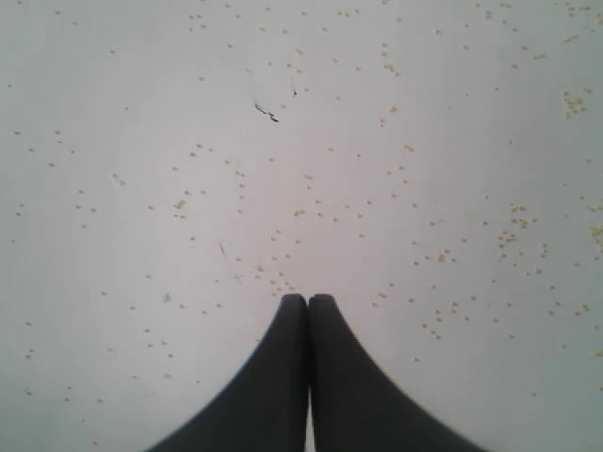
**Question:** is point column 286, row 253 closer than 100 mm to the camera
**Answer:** No

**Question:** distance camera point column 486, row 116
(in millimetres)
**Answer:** I'd say 218 mm.

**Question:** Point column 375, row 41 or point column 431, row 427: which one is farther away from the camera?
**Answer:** Farther: point column 375, row 41

